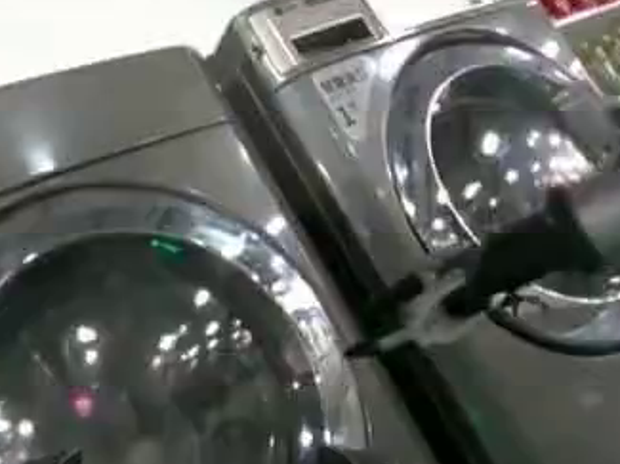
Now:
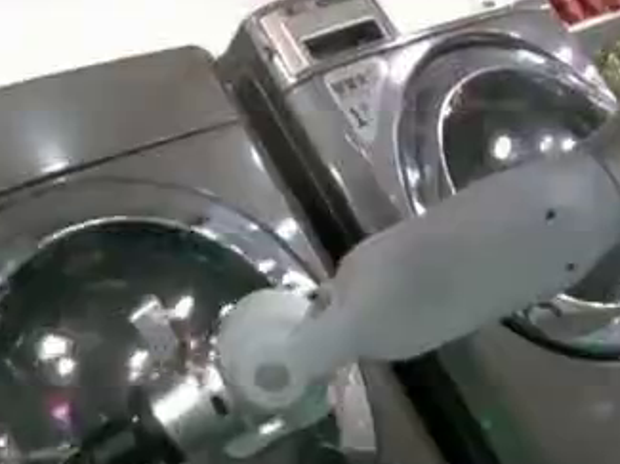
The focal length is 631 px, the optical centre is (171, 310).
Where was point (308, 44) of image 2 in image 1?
[296, 43]
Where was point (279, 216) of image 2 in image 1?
[269, 217]
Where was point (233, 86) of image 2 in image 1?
[222, 86]
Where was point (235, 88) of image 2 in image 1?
[224, 88]
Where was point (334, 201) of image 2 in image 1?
[324, 200]
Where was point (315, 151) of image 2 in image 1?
[304, 150]
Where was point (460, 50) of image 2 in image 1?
[448, 47]
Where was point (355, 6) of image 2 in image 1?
[343, 5]
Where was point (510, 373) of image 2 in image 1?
[499, 368]
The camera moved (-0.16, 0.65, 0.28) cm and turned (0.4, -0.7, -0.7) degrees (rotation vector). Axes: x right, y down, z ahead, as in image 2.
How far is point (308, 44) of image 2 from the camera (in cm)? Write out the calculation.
Same point in image 1: (296, 43)
Lens distortion: small
With the camera's turn undone = (296, 43) rotated by (-0.4, 0.7, 0.7) degrees = (307, 49)
Shift in y = 49 - 44 = 5 px, too small to triangulate
Depth by eye ≈ 98.4 cm
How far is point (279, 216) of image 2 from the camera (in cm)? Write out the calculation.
Same point in image 1: (269, 217)
Lens distortion: small
With the camera's turn undone = (269, 217) rotated by (-0.4, 0.7, 0.7) degrees = (278, 223)
Shift in y = 223 - 216 = 7 px, too small to triangulate
Depth by eye ≈ 85.7 cm
